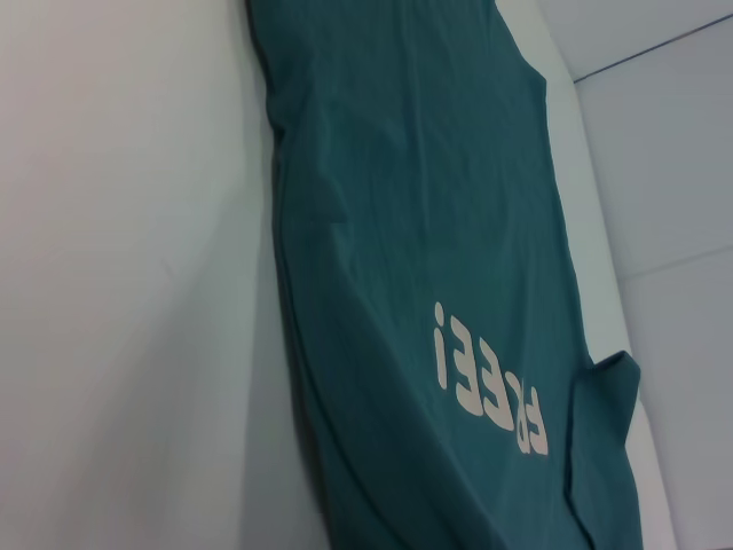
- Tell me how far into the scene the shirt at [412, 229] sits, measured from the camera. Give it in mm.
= 376
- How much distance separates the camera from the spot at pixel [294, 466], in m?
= 0.236
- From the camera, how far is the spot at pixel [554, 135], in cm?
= 87.7
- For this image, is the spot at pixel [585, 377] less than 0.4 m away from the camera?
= No.
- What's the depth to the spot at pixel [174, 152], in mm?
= 227
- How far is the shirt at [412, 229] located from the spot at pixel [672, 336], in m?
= 0.689
